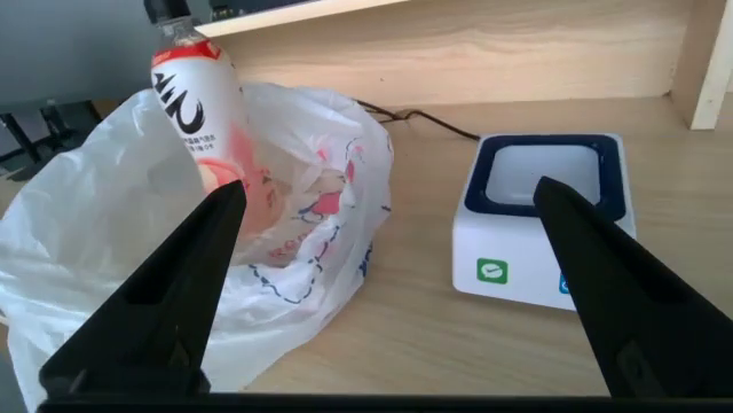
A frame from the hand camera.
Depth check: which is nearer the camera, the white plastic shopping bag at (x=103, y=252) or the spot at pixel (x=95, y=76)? the white plastic shopping bag at (x=103, y=252)
